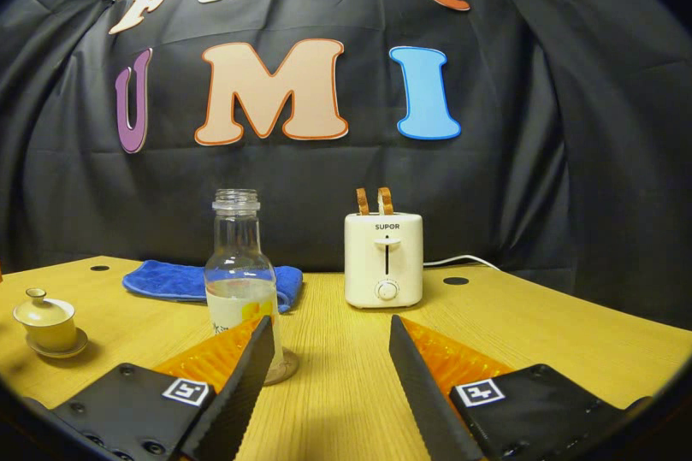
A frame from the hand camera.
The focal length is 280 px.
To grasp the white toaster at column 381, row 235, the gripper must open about 107 mm.
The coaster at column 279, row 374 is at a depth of 191 mm.
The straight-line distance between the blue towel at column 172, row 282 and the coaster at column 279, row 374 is 328 mm.
